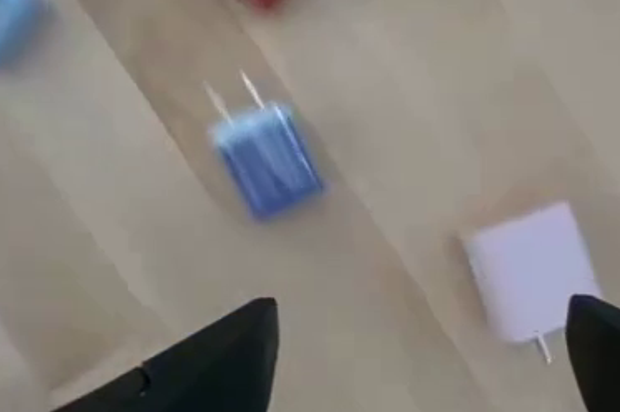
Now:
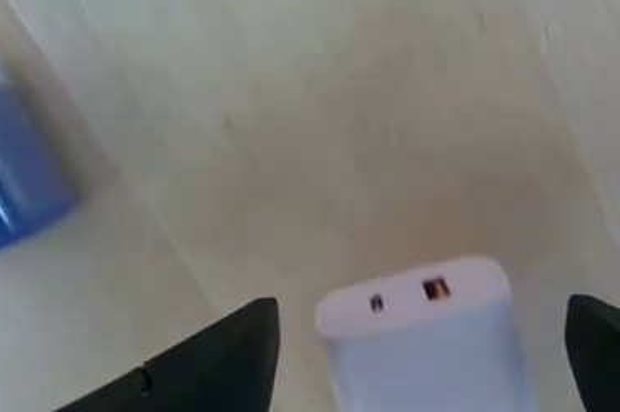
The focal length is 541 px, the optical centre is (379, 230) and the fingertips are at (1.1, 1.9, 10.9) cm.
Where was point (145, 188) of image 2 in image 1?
[359, 180]
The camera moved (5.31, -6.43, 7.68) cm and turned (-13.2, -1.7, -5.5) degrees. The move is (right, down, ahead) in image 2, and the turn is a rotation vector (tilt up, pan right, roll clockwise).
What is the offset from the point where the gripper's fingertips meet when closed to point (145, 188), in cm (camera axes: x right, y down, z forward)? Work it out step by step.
Same point in image 1: (359, 180)
Lens distortion: small
Corrected for the turn = (359, 180) rotated by (13.2, 1.7, 5.5) degrees = (386, 48)
Parallax in x = 386 − 145 = 241 px
Pixels from centre = 386 − 379 = 7 px
Depth = (focal length × move right − pixels from centre × move ahead) / parallax = (541 × 5.31 − 7 × 7.68) / 241 = (2872.71 − 53.76) / 241 = 2818.95 / 241 = 11.7 cm
Right of the camera = (x − centre x) × depth / focal length = (145 − 379) × 11.7 / 541 = -5.1 cm
Down from the camera = (y − centre y) × depth / focal length = (188 − 230) × 11.7 / 541 = -0.9 cm
From the fingertips = (right, down, depth) − fingertips = (-5.1, -0.9, 11.7) − (1.1, 1.9, 10.9) = (-6.2, -2.8, 0.8) cm
Would the fingertips close on that exact spot? no
